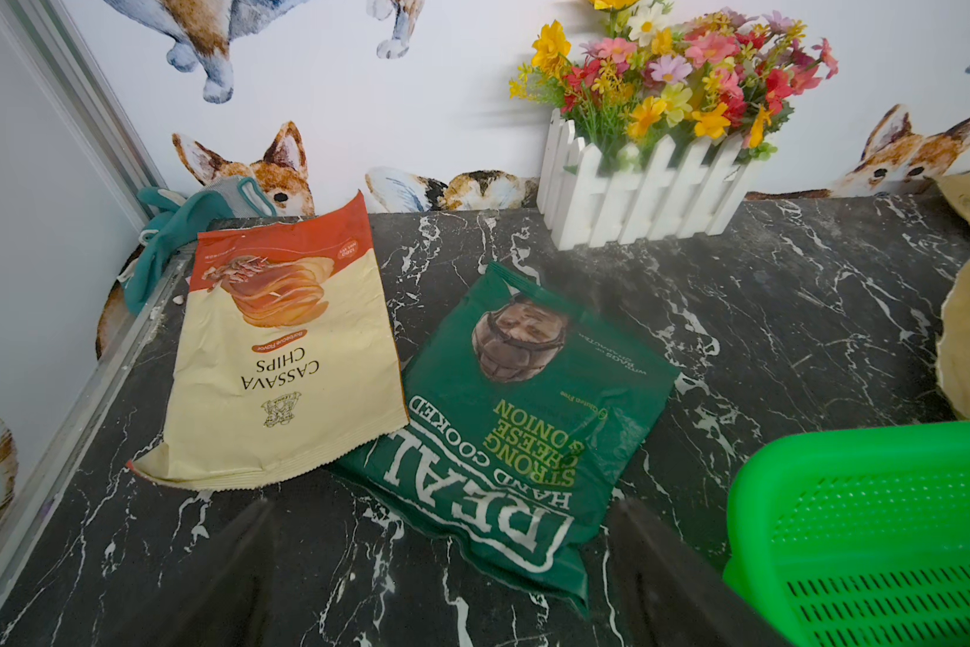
<question>Would the basket @ (878,520) be left of centre in a horizontally flipped copy of this image?</question>
<answer>Yes.</answer>
<question>If this photo were flipped left-to-right, on which side would the basket @ (878,520) appear, left or right?</question>
<answer>Left.</answer>
